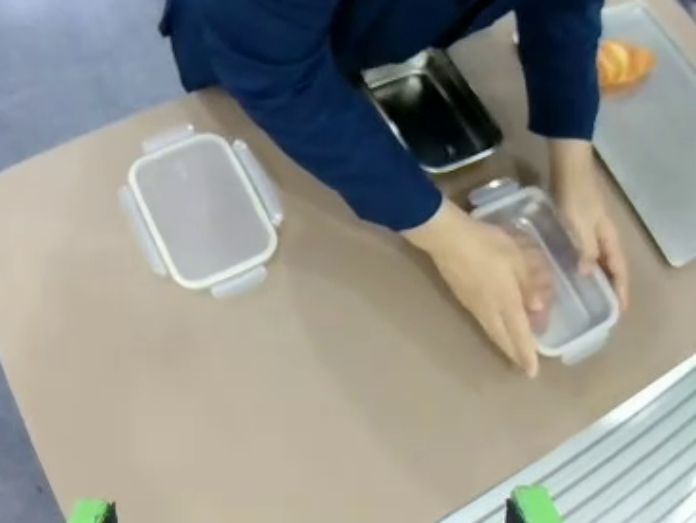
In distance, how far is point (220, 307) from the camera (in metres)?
0.752

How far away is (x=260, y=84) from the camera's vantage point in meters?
0.613

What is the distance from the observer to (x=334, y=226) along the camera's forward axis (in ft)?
2.661

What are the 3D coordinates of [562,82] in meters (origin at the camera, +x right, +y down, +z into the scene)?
(0.247, -0.209, 0.753)

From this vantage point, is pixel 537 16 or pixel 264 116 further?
pixel 537 16

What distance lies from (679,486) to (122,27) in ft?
6.302

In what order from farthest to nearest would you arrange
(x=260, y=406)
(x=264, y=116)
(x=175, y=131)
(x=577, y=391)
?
(x=175, y=131) → (x=577, y=391) → (x=260, y=406) → (x=264, y=116)

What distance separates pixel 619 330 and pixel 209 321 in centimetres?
49.8

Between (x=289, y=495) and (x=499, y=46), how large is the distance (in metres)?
0.688

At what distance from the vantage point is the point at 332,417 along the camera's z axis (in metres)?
0.721

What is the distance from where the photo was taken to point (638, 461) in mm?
894

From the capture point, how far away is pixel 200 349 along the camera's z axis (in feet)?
2.398

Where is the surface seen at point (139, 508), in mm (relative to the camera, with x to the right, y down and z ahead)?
(-215, 253, 655)

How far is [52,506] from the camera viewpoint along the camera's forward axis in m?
1.439

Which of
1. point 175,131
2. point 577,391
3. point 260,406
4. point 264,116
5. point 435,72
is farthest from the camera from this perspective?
point 435,72

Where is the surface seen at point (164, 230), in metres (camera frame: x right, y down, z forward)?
(-0.211, -0.038, 0.774)

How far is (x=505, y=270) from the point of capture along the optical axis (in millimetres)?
695

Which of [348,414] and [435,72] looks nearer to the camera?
[348,414]

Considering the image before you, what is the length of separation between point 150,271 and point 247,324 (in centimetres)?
12.7

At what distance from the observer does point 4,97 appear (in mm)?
1837

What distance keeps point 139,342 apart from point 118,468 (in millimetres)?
141

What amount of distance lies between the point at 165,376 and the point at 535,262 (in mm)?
443

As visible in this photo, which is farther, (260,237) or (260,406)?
(260,237)
